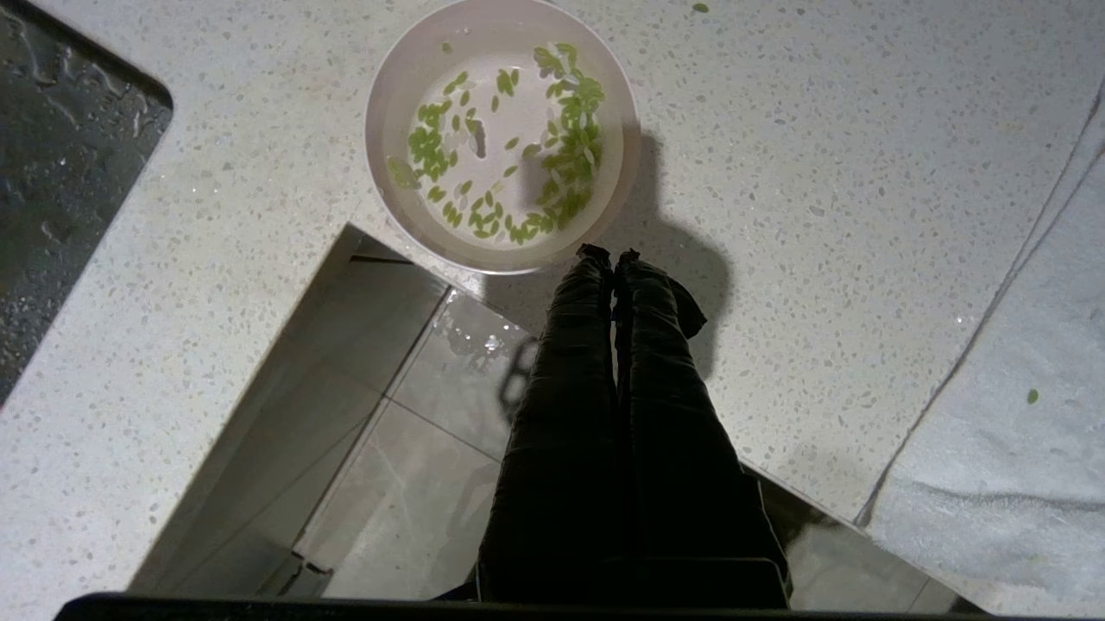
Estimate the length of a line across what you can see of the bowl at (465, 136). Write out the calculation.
True size ≈ 12.0 cm
Endpoints: (366, 136), (640, 136)
Size in pixels = 640 - 366 = 274 px
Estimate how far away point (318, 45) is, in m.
0.280
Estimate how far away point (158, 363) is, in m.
0.285
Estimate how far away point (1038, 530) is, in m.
0.302
